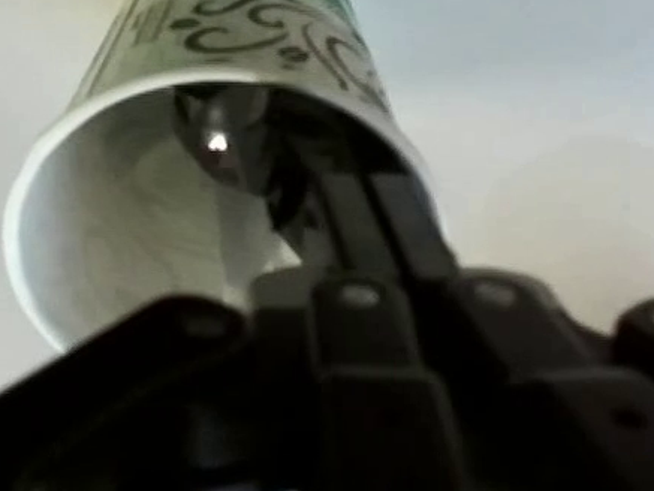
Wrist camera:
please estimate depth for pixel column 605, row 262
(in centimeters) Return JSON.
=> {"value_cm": 37.6}
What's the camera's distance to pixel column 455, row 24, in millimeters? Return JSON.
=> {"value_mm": 320}
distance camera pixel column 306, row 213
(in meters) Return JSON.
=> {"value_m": 0.165}
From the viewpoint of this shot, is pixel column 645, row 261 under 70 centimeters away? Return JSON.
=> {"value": true}
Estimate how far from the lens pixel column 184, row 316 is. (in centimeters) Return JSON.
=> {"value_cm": 12.0}
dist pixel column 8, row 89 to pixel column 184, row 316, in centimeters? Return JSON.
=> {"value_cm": 23.0}
